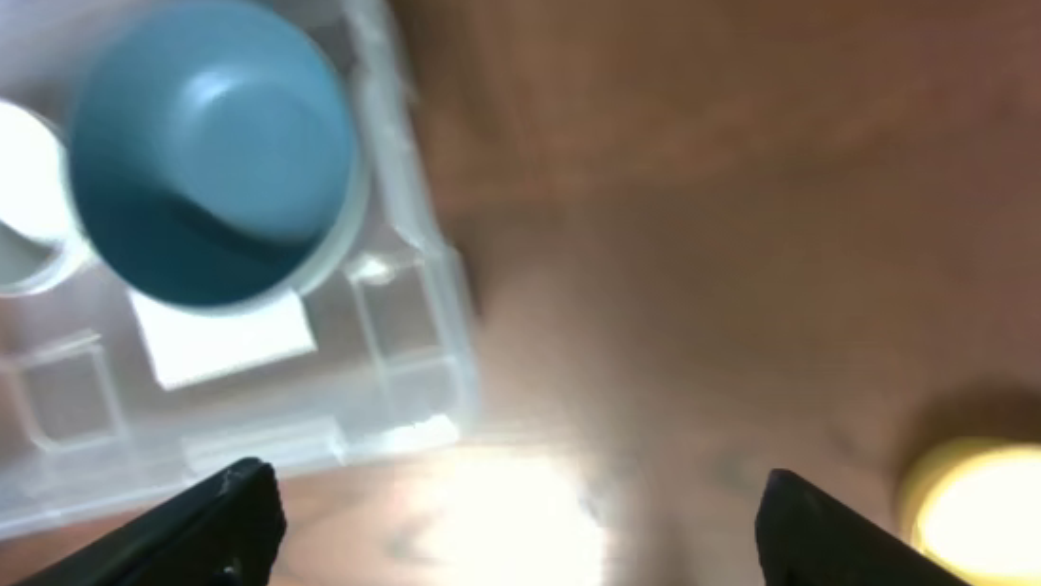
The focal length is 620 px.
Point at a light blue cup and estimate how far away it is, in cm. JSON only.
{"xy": [219, 186], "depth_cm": 39.8}
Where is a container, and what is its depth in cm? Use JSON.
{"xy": [54, 440], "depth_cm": 46.6}
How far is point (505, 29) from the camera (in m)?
0.39
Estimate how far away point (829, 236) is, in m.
0.38
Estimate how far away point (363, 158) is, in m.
0.33
